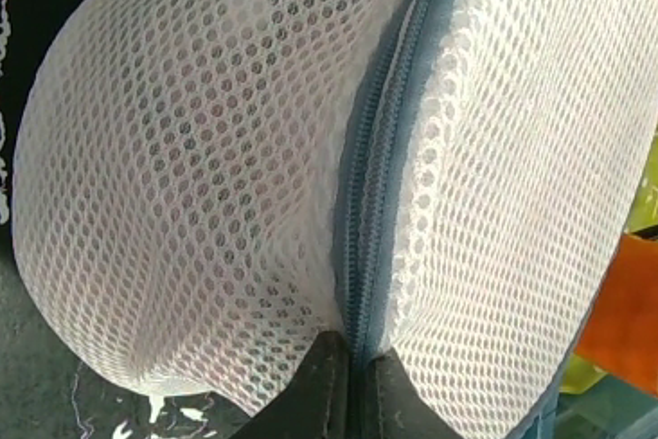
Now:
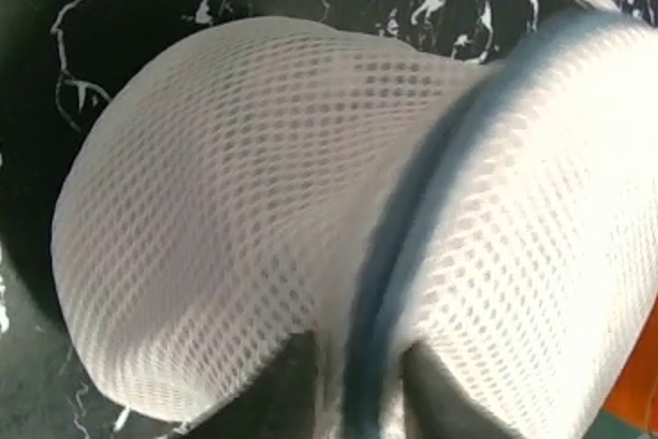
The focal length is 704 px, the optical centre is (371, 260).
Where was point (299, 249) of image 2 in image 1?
[348, 45]
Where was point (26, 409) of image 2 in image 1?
[22, 314]
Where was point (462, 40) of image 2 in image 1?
out of view
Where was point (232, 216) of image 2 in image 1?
[272, 29]
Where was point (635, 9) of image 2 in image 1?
out of view
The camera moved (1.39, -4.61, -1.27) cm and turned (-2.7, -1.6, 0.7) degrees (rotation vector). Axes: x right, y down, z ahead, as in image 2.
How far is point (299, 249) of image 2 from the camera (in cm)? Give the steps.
In image 1: (348, 45)
Lens distortion: small
Without the rotation = (348, 45) rotated by (2.7, 1.6, -0.7) degrees = (365, 8)
Disparity in y = 8 - 249 = -241 px
Pixels from centre = 8 - 260 = -252 px
Depth = (focal length * move down - pixels from centre * move ahead) / disparity = (704 * (-4.61) - (-252) * (-1.27)) / (-241) = (-3245.44 - 320.04) / (-241) = -3565.48 / (-241) = 14.8 cm
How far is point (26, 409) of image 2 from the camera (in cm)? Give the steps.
In image 1: (22, 314)
Lens distortion: small
Without the rotation = (22, 314) rotated by (2.7, 1.6, -0.7) degrees = (48, 284)
Disparity in y = 284 - 409 = -125 px
Pixels from centre = 284 - 260 = 24 px
Depth = (focal length * move down - pixels from centre * move ahead) / disparity = (704 * (-4.61) - 24 * (-1.27)) / (-125) = (-3245.44 - (-30.48)) / (-125) = -3214.96 / (-125) = 25.7 cm
